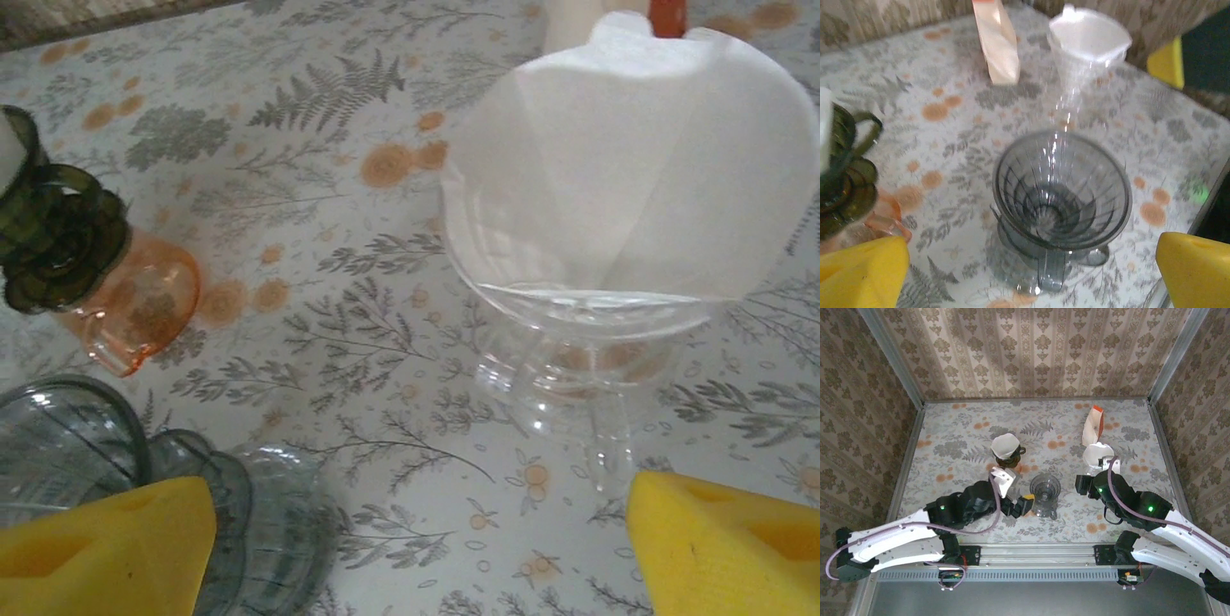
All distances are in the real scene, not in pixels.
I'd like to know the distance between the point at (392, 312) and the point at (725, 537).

About 29.7 centimeters

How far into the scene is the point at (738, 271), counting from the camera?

About 13.7 centimeters

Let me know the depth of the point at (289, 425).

About 34.0 centimeters

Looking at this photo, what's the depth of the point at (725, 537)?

About 6.7 centimeters

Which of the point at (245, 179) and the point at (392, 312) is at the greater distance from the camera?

The point at (245, 179)

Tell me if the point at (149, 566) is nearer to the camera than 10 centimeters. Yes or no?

Yes

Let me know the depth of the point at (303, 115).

About 46.9 centimeters

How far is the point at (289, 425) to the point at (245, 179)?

About 23.5 centimeters

